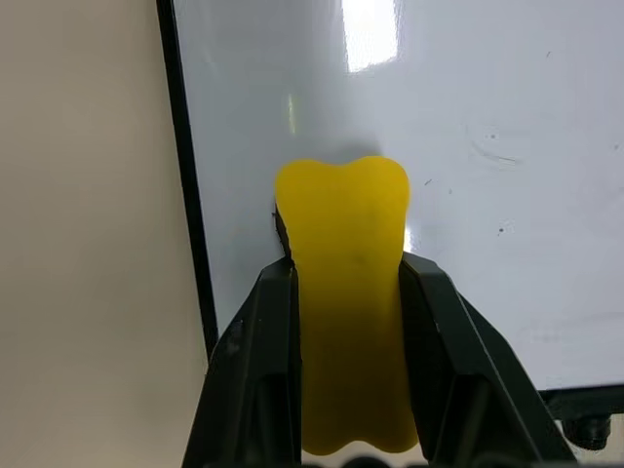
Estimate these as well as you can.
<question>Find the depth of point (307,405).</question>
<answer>3 in</answer>
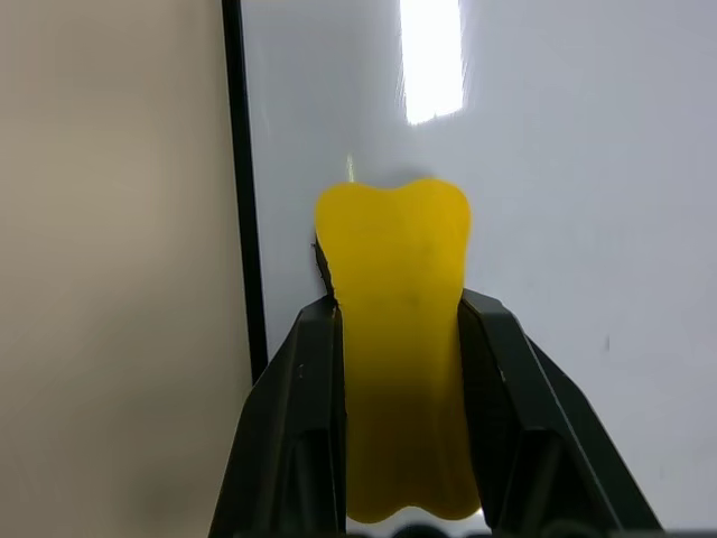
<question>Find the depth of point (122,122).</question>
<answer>4 in</answer>
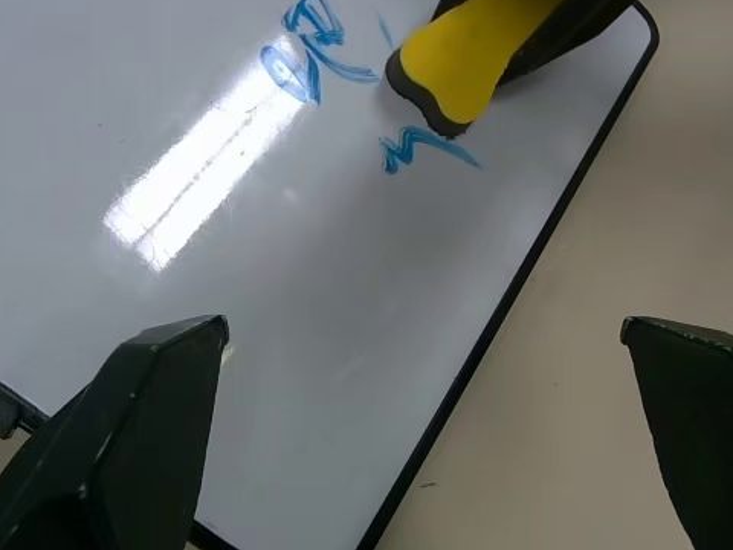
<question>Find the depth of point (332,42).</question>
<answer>8 in</answer>
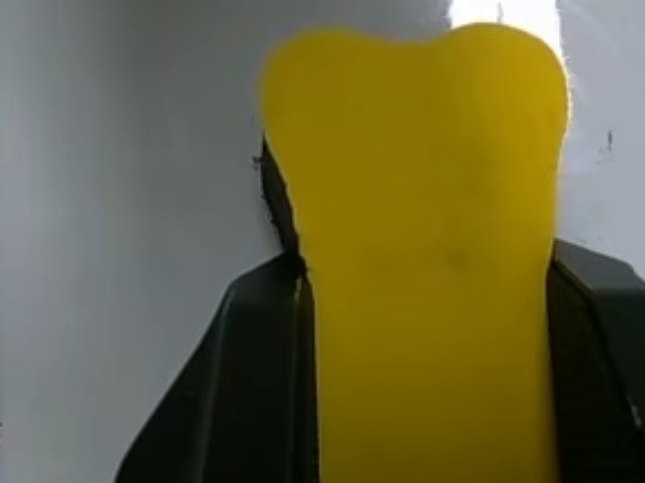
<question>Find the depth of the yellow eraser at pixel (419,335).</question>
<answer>3 in</answer>
